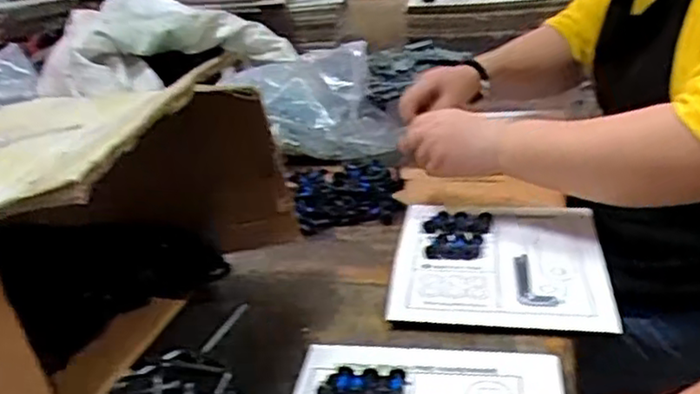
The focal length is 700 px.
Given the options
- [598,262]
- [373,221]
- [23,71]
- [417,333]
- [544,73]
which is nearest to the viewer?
[417,333]

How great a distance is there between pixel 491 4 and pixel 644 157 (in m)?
1.090

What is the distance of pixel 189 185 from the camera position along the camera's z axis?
0.682 m

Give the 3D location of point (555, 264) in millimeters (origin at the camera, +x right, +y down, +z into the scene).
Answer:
(191, 63, 649)

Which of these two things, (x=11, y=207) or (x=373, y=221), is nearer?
(x=11, y=207)

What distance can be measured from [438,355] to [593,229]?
26.1 centimetres

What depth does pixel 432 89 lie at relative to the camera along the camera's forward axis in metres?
0.892

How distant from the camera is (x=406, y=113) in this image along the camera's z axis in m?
0.940

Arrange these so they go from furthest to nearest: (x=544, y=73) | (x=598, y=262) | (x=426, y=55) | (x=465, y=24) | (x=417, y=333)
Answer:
(x=465, y=24) > (x=426, y=55) > (x=544, y=73) > (x=598, y=262) > (x=417, y=333)

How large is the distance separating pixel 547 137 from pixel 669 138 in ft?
0.350

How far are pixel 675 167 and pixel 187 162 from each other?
453mm

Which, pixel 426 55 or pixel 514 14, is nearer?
pixel 426 55

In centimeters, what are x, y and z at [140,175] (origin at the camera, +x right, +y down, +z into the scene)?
(-20.1, -2.0, 67.0)

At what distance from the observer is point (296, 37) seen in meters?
1.449

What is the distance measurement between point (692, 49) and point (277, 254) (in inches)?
17.50

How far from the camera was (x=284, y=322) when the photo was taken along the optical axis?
60.4cm

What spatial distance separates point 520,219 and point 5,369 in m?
0.507

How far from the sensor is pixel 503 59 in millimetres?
942

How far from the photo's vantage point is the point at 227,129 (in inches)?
24.51

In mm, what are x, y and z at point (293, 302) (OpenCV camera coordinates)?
(-51, 95, 631)

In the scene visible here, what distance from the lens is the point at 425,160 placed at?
739mm

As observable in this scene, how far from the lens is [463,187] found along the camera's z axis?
2.659 feet

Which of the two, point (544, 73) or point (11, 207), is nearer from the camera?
point (11, 207)
